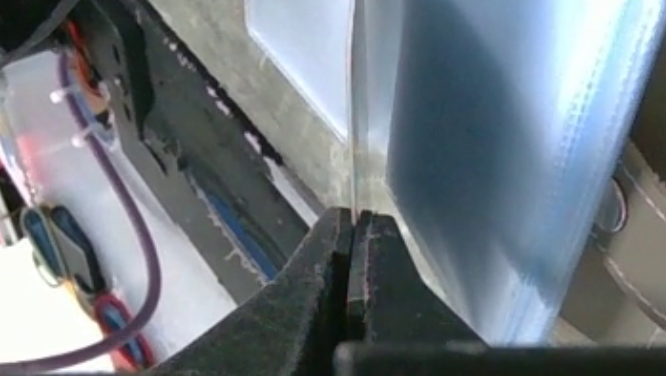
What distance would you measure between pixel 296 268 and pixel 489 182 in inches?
1.62

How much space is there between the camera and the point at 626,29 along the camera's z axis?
9.8 centimetres

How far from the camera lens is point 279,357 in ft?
0.27

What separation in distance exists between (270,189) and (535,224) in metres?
0.19

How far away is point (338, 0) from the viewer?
0.604 feet

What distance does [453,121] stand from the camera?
14.5cm

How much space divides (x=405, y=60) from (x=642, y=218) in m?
0.06

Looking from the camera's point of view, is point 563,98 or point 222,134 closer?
point 563,98

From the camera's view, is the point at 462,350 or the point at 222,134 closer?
the point at 462,350

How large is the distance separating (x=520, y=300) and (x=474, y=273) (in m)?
0.01

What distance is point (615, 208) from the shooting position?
0.12 metres

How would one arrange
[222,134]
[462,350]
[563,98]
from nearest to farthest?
[462,350], [563,98], [222,134]

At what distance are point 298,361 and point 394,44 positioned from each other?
0.09 metres

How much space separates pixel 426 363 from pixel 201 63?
0.30 metres

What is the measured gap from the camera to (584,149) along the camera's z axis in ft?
0.37

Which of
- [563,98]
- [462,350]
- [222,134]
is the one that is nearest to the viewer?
[462,350]

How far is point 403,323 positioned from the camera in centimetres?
9.1

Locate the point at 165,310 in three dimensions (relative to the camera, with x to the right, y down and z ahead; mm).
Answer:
(-107, 78, 552)

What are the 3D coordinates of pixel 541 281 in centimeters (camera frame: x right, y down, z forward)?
(3.3, 1.5, 13.1)

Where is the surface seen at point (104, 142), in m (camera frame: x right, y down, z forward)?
(-0.134, -0.028, 0.500)

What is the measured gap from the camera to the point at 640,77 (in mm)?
101

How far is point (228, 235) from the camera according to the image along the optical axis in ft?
1.16
